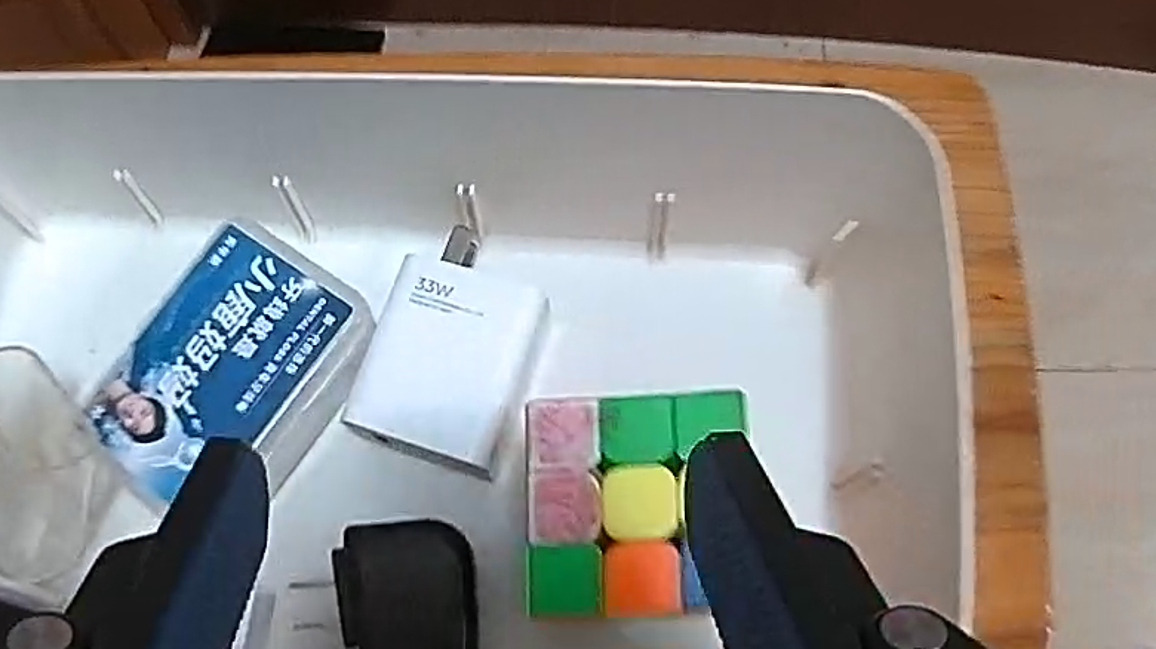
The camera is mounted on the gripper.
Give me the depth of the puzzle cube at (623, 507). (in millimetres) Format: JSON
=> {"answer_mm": 202}
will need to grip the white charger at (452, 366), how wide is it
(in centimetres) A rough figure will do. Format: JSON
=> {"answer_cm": 5}
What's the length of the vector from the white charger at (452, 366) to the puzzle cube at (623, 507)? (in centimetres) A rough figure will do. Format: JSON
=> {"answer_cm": 7}
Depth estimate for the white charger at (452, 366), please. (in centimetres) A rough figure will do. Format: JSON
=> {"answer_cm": 25}
